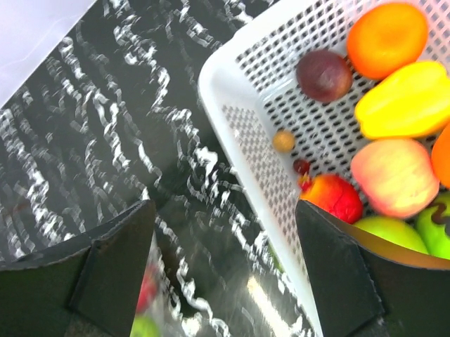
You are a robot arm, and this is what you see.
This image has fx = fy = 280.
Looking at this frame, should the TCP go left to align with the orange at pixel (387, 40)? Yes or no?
No.

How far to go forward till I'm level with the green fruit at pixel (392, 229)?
39 mm.

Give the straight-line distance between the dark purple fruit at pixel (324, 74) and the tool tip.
226 mm.

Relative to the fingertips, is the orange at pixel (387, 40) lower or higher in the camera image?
Higher.

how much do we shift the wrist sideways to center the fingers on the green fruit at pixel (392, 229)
153 mm right.

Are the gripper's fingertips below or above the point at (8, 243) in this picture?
Above.

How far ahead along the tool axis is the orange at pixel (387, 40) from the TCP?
197 mm.

